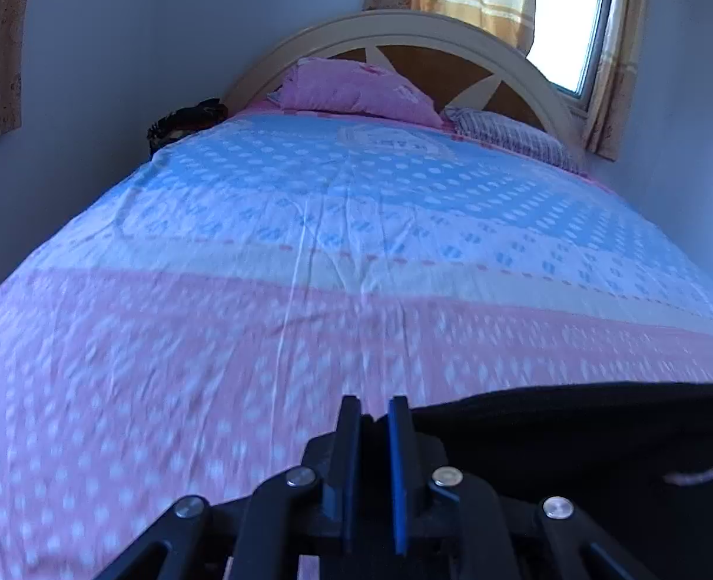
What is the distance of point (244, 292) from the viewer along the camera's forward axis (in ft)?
0.98

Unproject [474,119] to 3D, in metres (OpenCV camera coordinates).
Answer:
(0.496, -0.742, 1.369)

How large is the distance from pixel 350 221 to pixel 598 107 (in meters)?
1.85

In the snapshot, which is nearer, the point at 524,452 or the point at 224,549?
the point at 224,549

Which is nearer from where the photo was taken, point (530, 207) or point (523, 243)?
point (523, 243)

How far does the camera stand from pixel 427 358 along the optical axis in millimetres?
269

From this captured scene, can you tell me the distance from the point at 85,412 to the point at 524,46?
2062 mm

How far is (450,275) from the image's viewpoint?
0.37 m

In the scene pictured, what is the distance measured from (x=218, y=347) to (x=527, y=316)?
287 mm

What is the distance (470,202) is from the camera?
59.2cm

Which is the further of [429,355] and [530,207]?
[530,207]

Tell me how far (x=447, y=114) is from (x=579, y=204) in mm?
926

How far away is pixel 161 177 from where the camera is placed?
0.51m

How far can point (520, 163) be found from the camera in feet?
3.52

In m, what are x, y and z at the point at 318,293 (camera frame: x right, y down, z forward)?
(-0.033, 0.003, 0.314)

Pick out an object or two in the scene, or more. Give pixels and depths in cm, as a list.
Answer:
- black pants (590, 432): 12.4 cm

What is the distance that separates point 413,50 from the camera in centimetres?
138.3

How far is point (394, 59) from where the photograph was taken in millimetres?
1409
